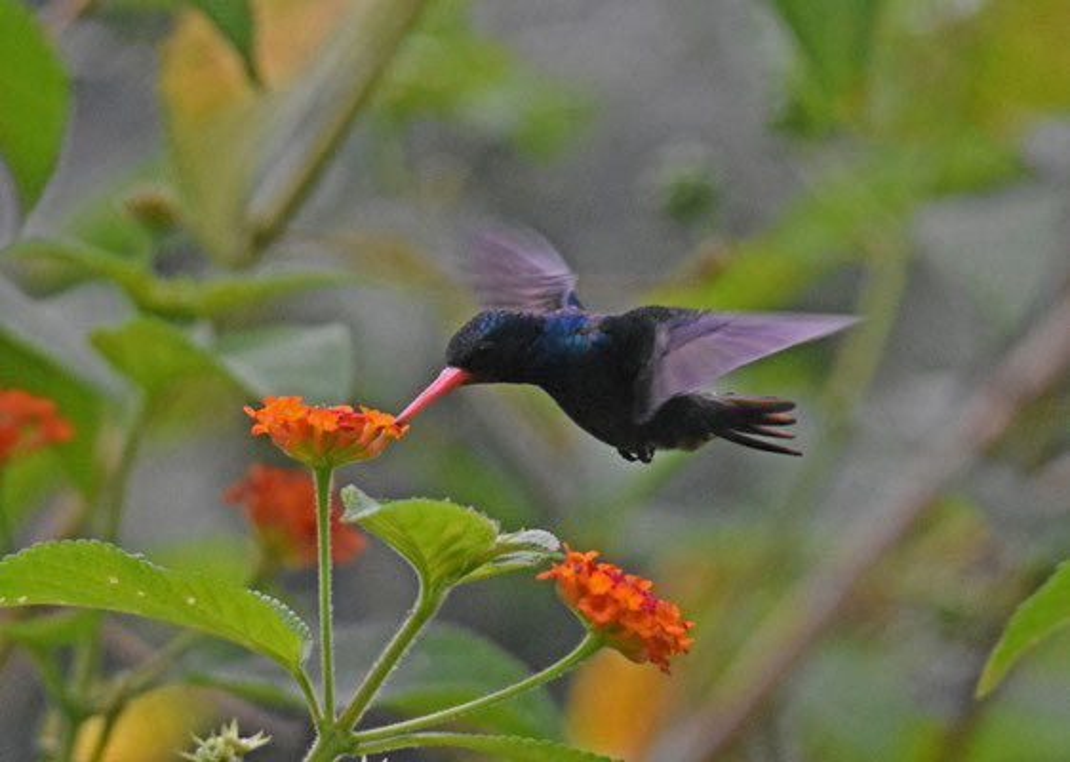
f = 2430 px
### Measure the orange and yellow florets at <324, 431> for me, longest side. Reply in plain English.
The longest measurement of the orange and yellow florets at <324, 431> is around 3.3 centimetres.

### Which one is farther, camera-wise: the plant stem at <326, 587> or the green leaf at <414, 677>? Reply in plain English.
Comparing the green leaf at <414, 677> and the plant stem at <326, 587>, the more distant object is the green leaf.

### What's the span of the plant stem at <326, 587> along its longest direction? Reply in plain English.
Based on the photo, the length of the plant stem at <326, 587> is estimated at 5.3 centimetres.

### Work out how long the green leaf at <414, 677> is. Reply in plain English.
Lengthwise, the green leaf at <414, 677> comes in at around 9.2 centimetres.

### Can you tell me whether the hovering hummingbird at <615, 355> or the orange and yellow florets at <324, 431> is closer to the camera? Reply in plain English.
Of the orange and yellow florets at <324, 431> and the hovering hummingbird at <615, 355>, the one nearer the lens is the orange and yellow florets.

